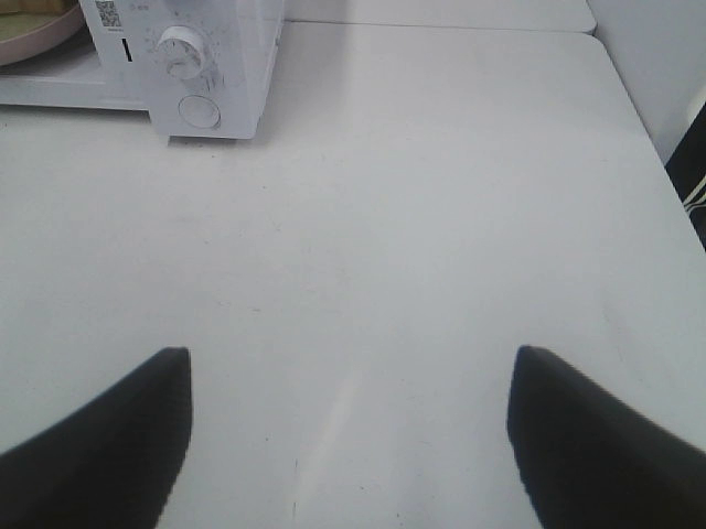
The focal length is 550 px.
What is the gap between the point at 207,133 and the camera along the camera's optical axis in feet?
1.667

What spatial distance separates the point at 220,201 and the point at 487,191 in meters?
0.238

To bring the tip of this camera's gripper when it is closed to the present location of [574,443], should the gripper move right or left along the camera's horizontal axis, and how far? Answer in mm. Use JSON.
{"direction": "right", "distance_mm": 37}

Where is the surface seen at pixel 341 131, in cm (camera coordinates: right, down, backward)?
(-1.1, -11.1, -54.8)

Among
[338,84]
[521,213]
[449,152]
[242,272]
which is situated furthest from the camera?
[338,84]

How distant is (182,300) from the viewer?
413mm

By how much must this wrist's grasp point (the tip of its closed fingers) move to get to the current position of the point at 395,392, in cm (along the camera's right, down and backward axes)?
(2.8, 6.9, -24.7)

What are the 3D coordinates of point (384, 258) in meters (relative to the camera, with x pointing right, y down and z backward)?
(0.025, 0.013, -0.443)

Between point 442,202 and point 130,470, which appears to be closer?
point 130,470

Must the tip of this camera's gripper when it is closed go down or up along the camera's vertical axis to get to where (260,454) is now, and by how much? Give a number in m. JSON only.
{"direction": "down", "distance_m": 0.099}

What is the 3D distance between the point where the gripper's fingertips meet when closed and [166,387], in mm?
40

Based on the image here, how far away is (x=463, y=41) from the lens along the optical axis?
2.177 feet

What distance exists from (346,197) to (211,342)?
17.5 cm

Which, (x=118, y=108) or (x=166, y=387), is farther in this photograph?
(x=118, y=108)

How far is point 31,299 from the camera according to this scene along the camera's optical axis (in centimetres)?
41.3

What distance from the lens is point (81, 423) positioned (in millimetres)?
84

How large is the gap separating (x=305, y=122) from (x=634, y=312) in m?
0.341

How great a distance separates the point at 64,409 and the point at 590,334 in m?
0.363

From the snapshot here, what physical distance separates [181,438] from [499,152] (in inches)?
18.70

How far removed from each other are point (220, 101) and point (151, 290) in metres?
0.174

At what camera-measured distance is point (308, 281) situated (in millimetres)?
426

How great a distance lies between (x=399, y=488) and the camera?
328 mm

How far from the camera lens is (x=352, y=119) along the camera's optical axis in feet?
1.841

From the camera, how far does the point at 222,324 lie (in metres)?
0.401

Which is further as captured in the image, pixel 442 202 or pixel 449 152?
pixel 449 152

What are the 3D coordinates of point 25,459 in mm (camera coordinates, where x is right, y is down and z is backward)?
(-44, 29, -75)

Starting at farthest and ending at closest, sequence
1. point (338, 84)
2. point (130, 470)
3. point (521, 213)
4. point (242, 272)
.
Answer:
1. point (338, 84)
2. point (521, 213)
3. point (242, 272)
4. point (130, 470)
